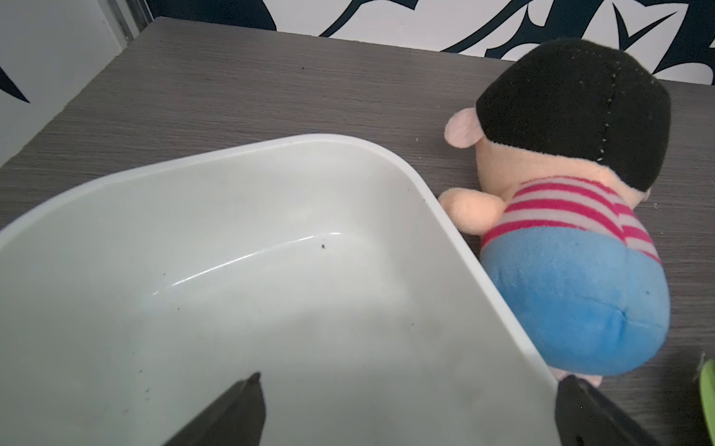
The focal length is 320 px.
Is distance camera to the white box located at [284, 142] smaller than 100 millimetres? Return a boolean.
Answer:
False
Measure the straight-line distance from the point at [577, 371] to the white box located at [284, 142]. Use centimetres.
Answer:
Somewhere around 16.0 centimetres.
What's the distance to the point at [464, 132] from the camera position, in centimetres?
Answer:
Maybe 19.0 centimetres.
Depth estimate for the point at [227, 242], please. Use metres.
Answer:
The point at [227, 242] sits about 0.182 metres away.
